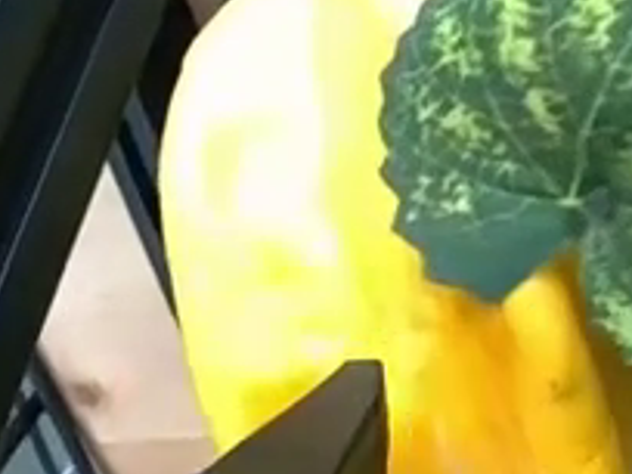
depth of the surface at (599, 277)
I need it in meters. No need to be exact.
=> 0.08 m
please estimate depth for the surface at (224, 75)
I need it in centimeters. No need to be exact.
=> 12 cm
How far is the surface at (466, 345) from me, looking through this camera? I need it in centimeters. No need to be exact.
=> 10 cm
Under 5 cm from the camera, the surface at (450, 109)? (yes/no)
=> no
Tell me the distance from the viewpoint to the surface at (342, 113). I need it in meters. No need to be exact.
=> 0.11 m
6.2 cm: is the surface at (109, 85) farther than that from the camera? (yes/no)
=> yes
